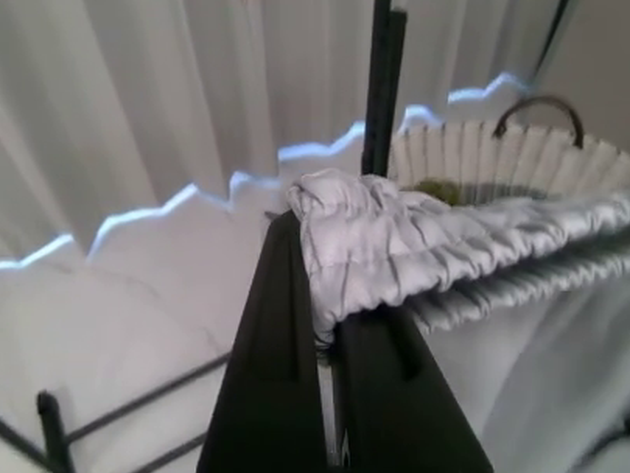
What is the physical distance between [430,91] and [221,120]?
0.726 metres

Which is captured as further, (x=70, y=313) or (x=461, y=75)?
(x=461, y=75)

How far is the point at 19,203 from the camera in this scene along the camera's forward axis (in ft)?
4.056

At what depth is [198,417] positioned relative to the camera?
1.059m

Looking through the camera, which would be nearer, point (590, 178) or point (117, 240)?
point (590, 178)

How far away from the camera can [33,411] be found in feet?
3.498

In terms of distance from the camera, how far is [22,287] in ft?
4.229

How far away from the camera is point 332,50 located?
4.534 ft

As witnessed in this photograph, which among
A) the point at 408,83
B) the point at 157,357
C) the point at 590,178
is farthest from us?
the point at 408,83

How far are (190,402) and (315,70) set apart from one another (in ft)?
3.041

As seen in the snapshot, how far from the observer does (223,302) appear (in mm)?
1261

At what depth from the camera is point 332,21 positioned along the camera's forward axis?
1.326 m

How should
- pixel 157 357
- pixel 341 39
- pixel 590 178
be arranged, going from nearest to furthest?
1. pixel 590 178
2. pixel 157 357
3. pixel 341 39

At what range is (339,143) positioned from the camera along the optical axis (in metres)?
1.639

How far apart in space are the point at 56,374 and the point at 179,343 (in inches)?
11.58

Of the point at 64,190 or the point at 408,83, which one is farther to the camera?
the point at 408,83

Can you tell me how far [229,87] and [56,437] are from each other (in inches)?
36.11

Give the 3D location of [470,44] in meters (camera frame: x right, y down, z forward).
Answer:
(0.488, -0.608, 1.635)

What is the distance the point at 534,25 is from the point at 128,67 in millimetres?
1311

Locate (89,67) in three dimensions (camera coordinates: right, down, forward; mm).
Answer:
(-515, -387, 1105)

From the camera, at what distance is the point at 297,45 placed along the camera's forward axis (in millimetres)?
1331

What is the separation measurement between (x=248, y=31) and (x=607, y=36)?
0.973 metres

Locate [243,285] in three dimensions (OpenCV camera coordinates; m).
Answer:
(-0.184, 0.125, 1.277)
